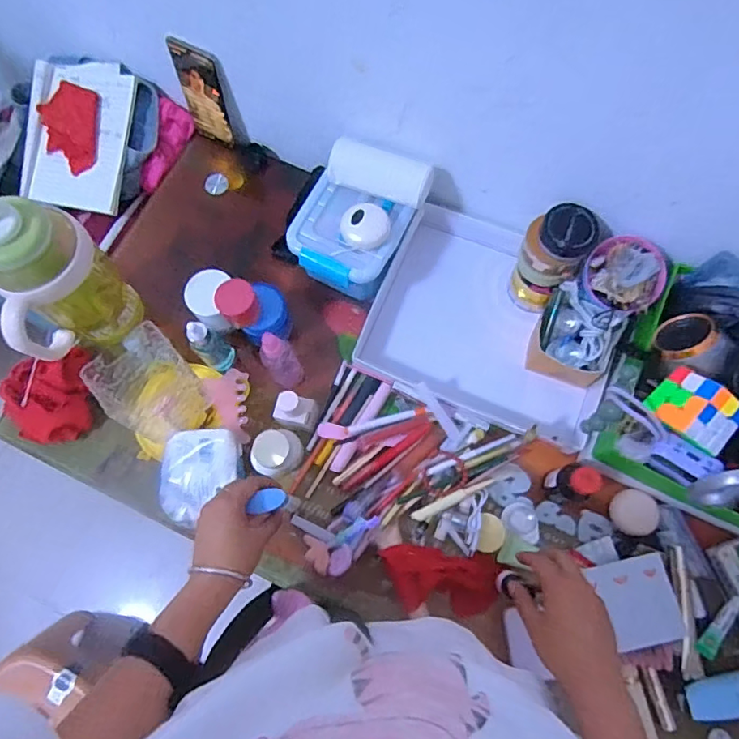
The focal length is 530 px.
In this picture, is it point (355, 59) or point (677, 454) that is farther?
point (355, 59)

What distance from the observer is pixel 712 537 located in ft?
2.183

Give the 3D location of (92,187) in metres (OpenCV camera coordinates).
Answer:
(-0.395, -0.260, 0.756)

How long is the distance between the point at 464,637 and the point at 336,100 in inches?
23.38

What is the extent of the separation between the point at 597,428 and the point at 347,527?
307mm

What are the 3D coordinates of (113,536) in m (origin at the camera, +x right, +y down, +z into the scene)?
(-0.676, 0.439, 1.393)

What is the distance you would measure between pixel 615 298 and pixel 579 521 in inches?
10.71

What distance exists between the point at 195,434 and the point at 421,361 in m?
0.302

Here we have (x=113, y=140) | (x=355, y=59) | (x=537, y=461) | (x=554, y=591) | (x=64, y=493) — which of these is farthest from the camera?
(x=64, y=493)

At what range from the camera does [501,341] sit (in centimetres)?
70.6

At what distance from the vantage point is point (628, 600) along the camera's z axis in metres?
0.593

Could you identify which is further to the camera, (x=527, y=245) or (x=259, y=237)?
(x=259, y=237)

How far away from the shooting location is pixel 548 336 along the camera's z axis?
0.635 m

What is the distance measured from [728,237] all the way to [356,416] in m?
0.465

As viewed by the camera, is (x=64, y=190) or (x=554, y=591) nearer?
(x=554, y=591)

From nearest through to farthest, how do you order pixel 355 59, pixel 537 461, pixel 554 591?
1. pixel 554 591
2. pixel 355 59
3. pixel 537 461

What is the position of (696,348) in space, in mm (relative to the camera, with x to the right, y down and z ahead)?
(330, -21, 534)

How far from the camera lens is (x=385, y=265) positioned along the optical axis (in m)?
0.663

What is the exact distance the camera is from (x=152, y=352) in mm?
650

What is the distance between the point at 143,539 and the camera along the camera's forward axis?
141.2 cm

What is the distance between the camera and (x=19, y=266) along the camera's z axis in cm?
52.9

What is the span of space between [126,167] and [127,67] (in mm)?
138

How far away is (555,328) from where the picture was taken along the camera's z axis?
2.128 ft
